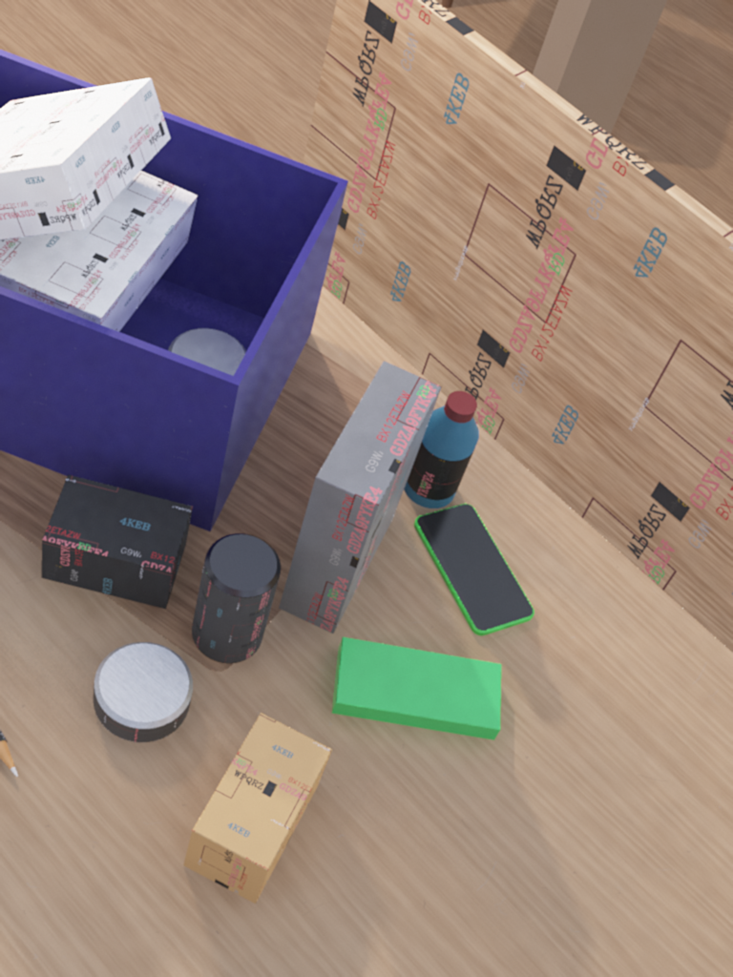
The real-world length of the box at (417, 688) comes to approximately 0.15m.
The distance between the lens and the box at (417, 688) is 1.26m.
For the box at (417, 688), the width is 0.07m.
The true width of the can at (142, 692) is 0.08m.
